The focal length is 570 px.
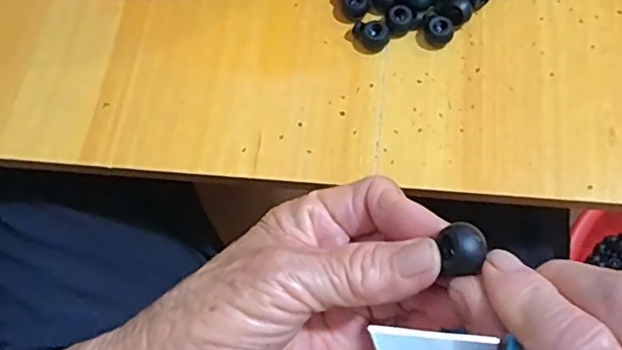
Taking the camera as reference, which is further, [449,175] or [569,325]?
[449,175]

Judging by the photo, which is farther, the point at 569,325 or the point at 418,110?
the point at 418,110

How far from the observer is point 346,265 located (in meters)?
0.204

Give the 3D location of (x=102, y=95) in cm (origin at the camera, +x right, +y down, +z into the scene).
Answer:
(-12.0, -4.7, 34.8)

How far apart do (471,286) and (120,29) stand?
27.6cm

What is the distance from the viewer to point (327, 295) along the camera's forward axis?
0.204m

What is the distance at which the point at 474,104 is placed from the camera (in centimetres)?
32.8

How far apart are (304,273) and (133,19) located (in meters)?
0.235

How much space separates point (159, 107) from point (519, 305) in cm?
24.2

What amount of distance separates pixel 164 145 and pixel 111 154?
0.029 metres

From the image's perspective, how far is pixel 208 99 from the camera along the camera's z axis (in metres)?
0.344

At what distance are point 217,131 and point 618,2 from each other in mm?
265

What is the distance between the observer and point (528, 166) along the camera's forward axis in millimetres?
314

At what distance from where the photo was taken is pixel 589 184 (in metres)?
0.307

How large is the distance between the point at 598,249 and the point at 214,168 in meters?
0.644

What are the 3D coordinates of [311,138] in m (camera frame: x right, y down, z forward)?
(0.001, -0.021, 0.330)

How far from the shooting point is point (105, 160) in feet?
1.103

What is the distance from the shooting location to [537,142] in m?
0.318

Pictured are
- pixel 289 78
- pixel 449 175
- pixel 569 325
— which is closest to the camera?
pixel 569 325

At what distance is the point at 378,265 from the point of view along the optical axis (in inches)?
8.01

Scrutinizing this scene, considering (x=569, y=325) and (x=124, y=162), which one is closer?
(x=569, y=325)

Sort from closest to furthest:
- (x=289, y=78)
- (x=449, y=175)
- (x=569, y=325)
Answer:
(x=569, y=325) → (x=449, y=175) → (x=289, y=78)

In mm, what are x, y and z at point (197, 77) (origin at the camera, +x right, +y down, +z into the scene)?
(-66, -59, 349)
